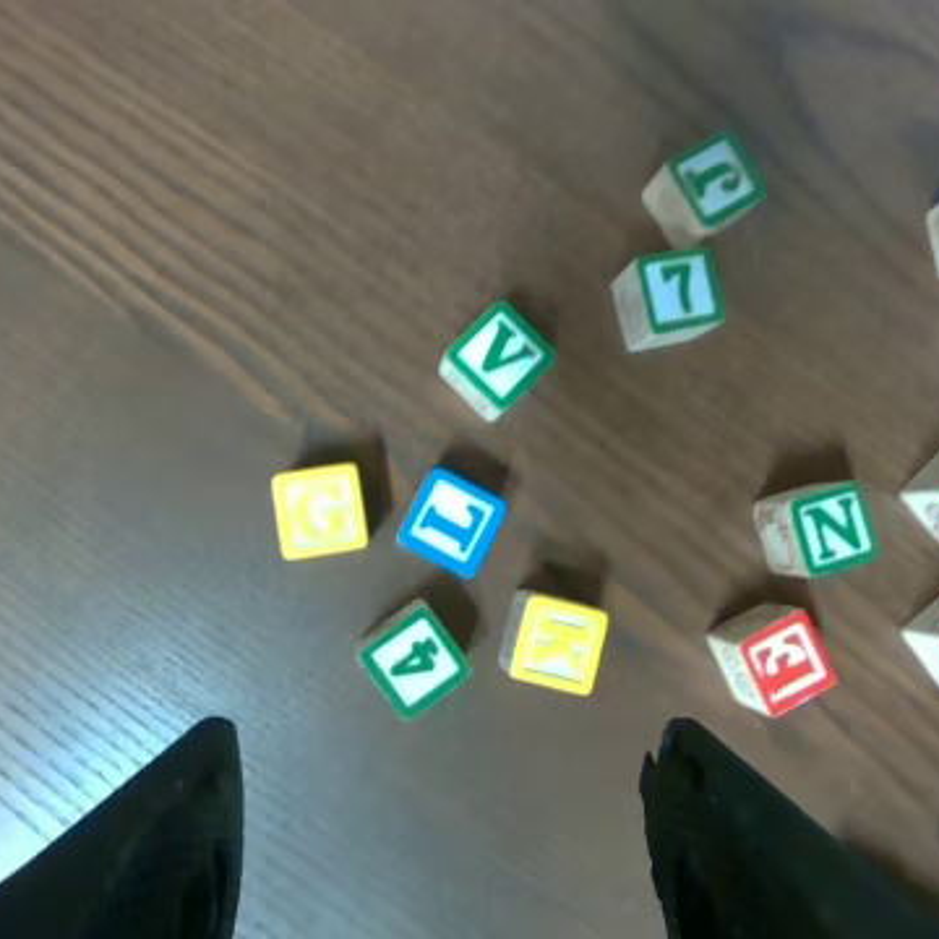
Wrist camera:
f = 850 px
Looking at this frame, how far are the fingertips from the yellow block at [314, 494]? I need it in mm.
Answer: Distance from the fingertips to the yellow block at [314, 494]: 208 millimetres.
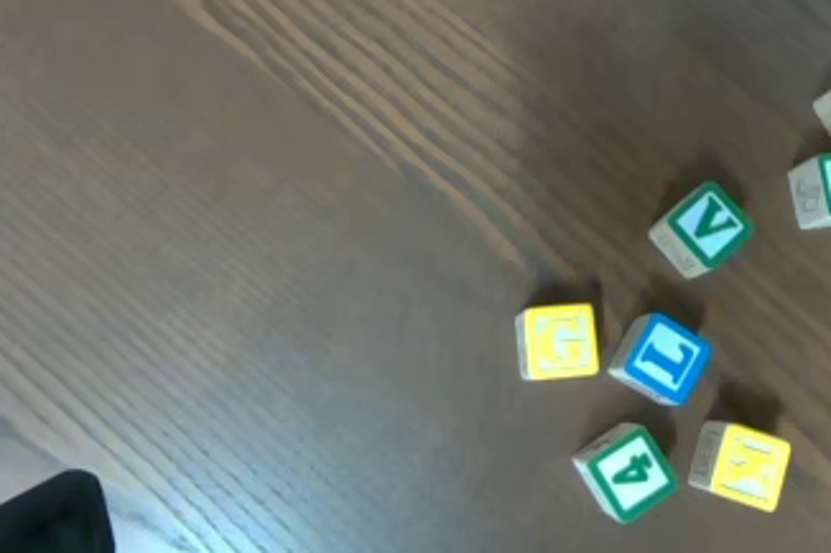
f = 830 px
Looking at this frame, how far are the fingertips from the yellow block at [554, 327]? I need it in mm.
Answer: Distance from the fingertips to the yellow block at [554, 327]: 258 millimetres.
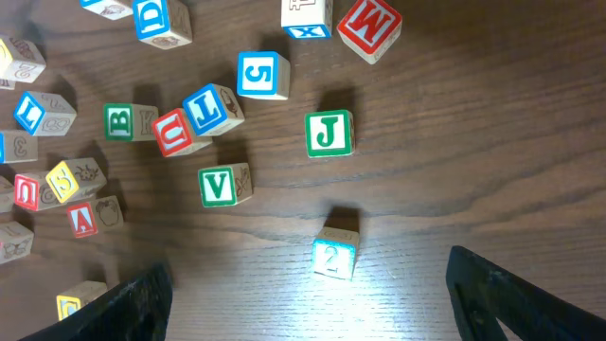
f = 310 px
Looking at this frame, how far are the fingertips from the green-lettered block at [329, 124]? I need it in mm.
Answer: Distance from the fingertips to the green-lettered block at [329, 124]: 129 millimetres.
